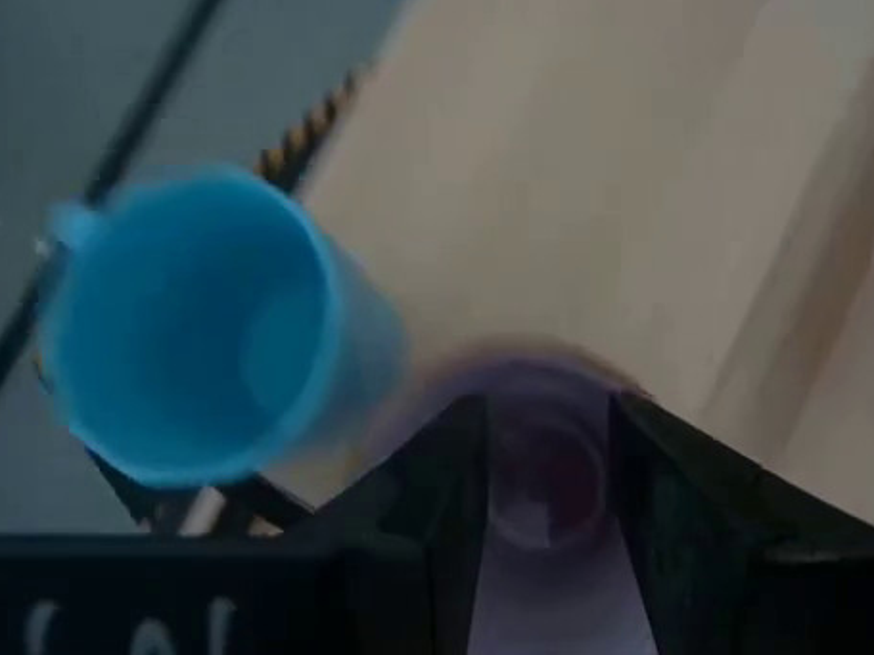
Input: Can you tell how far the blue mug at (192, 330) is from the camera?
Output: 8.3 inches.
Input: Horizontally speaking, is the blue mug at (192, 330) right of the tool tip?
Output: No.
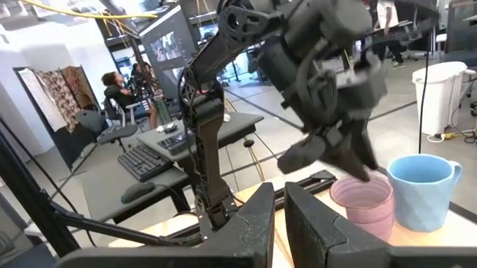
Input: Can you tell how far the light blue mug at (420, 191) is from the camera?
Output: 14.7 inches.
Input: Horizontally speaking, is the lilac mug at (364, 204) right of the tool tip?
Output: Yes.
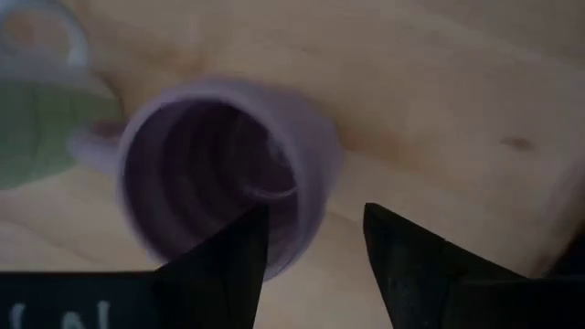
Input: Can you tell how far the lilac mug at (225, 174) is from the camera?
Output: 6.8 inches.
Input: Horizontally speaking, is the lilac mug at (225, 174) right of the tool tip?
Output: No.
